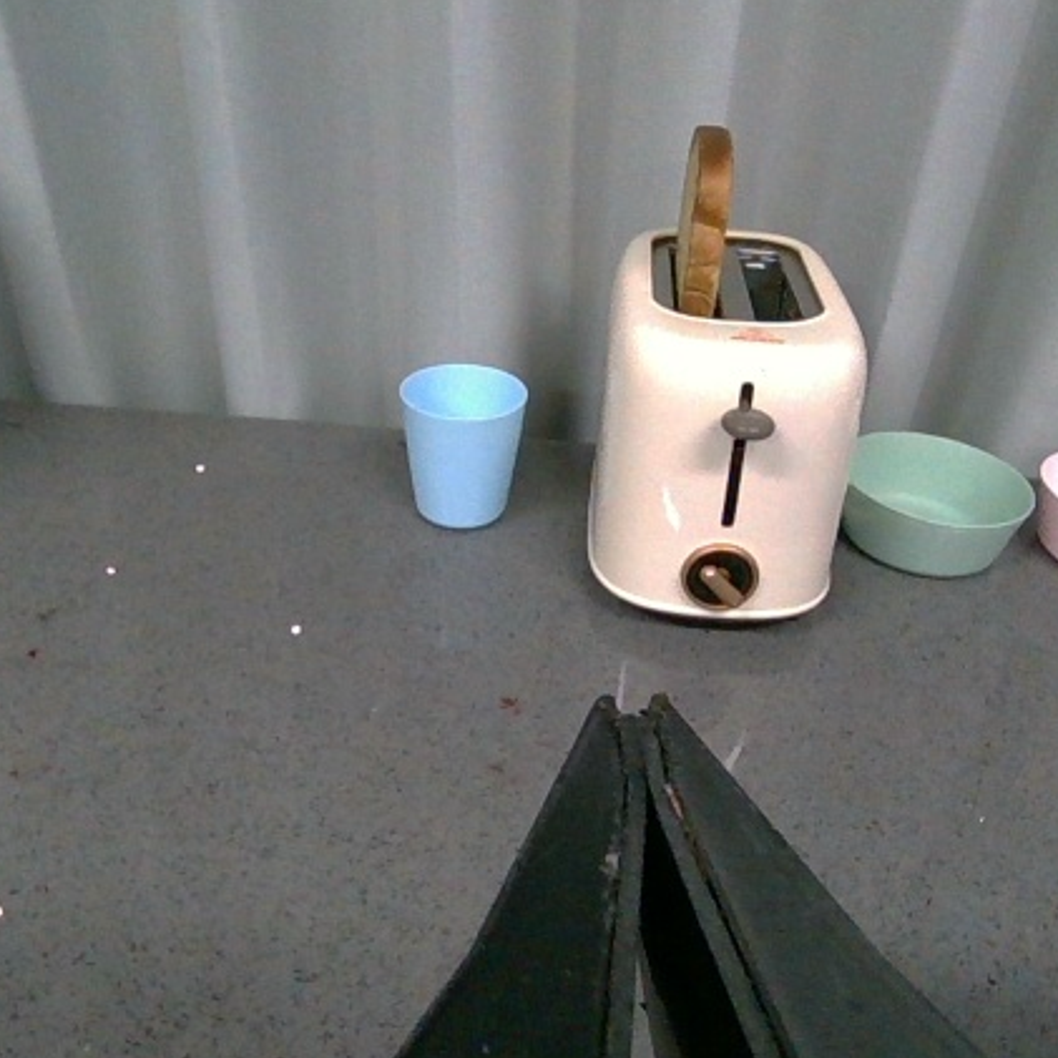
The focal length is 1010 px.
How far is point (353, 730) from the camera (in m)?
0.477
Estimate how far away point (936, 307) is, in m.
0.675
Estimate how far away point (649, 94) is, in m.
0.634
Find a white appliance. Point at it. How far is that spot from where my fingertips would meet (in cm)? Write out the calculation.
Where the fingertips would meet: at (614, 734), depth ≈ 10.2 cm
White appliance: at (732, 408), depth ≈ 47.2 cm
Forward = object depth - fingertip depth = 47.2 - 10.2 = 37.0 cm
Right of the fingertips ≈ 8.8 cm
Down from the fingertips ≈ -7.5 cm
Straight-line distance = √(forward² + right² + down²) = √(37.0² + 8.8² + (-7.5)²) = 38.8 cm
